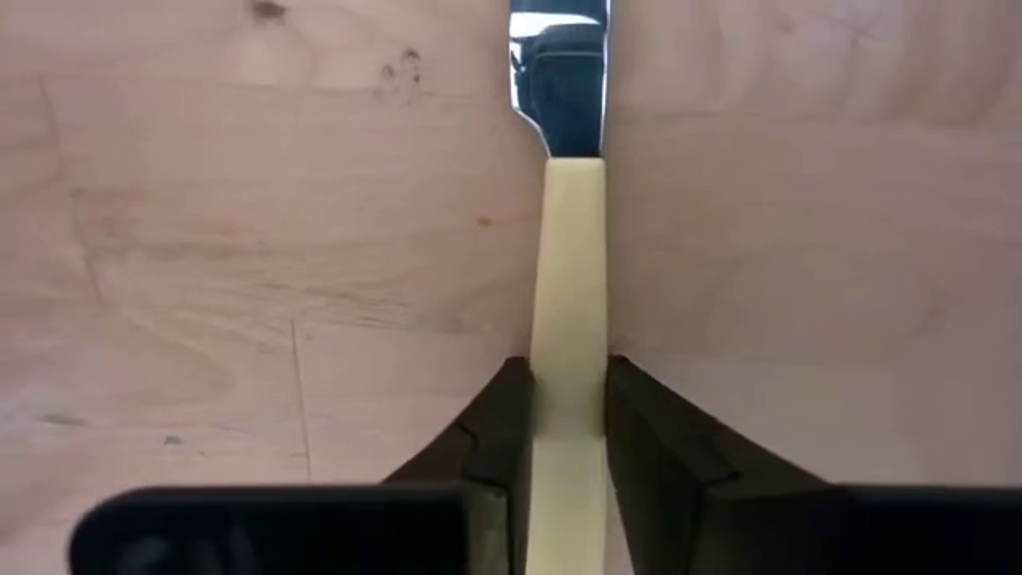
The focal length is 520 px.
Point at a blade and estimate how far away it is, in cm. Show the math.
Pixel: (559, 26)
Endpoints: (511, 78), (606, 78)
Apparent size = 606 - 511 = 95 px
Real size ≈ 1.5 cm
Distance = focal length * real size / apparent size = 520 * 1.5 / 95 = 8.2 cm
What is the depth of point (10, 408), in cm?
12.4
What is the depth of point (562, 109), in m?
0.085
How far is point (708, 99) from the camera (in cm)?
8.6
